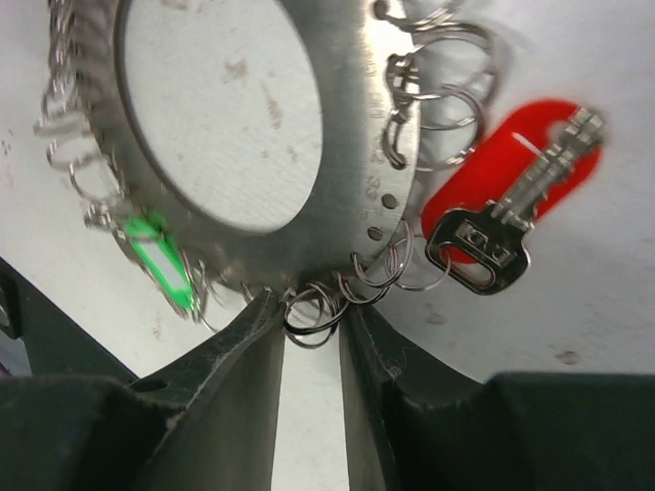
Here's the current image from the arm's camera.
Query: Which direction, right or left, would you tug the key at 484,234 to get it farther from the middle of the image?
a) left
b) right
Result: b
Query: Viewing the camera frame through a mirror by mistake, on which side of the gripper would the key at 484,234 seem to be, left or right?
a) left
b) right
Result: a
